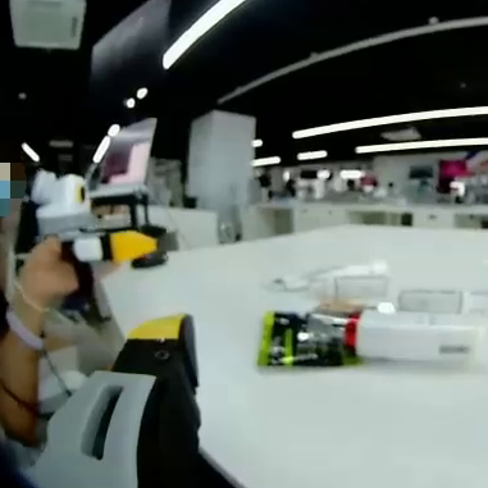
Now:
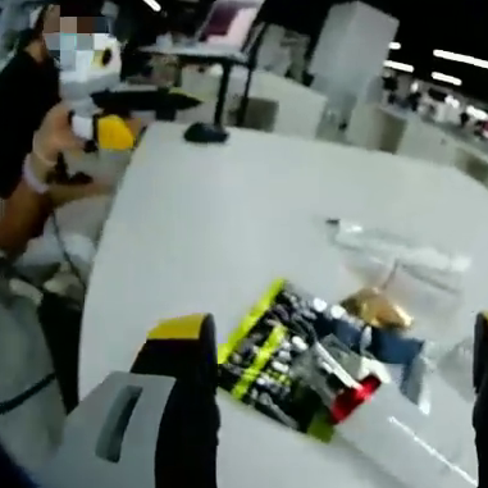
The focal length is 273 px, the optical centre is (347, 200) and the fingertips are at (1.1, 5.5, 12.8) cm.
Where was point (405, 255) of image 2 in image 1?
[338, 273]
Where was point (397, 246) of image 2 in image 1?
[330, 272]
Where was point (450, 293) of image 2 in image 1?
[378, 277]
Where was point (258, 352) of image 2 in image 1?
[284, 345]
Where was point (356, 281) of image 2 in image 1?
[315, 301]
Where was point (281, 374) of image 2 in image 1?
[306, 349]
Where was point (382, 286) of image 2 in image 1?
[333, 297]
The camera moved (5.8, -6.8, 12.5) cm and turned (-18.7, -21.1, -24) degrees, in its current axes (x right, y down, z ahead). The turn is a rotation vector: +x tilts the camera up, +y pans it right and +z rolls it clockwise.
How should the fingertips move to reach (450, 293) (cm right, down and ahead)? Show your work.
Match in image 1: (378, 277)
Lens distortion: too large to triangulate
Estimated depth: about 26.6 cm
Right of the camera: about 11.1 cm
Down from the camera: about 10.1 cm
Offset = (right, down, depth) - fingertips = (11.1, 10.1, 26.6) - (1.1, 5.5, 12.8) = (10.0, 4.6, 13.8) cm
Between the fingers? no
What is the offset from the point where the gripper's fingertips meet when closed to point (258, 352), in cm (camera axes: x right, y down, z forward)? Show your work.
Match in image 1: (284, 345)
Lens distortion: too large to triangulate
Estimated depth: about 16.3 cm
Right of the camera: about -6.3 cm
Down from the camera: about 10.8 cm
Offset = (right, down, depth) - fingertips = (-6.3, 10.8, 16.3) - (1.1, 5.5, 12.8) = (-7.4, 5.3, 3.5) cm
Between the fingers? no
